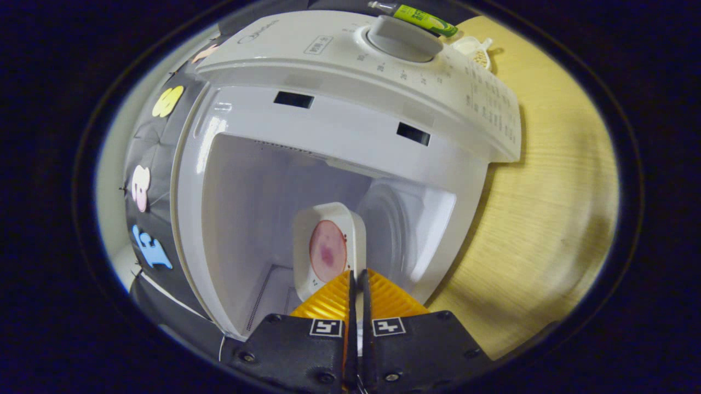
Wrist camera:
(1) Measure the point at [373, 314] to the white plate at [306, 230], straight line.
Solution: 14.9 centimetres
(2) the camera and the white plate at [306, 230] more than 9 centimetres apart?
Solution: Yes
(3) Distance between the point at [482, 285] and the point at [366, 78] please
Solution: 19.7 centimetres
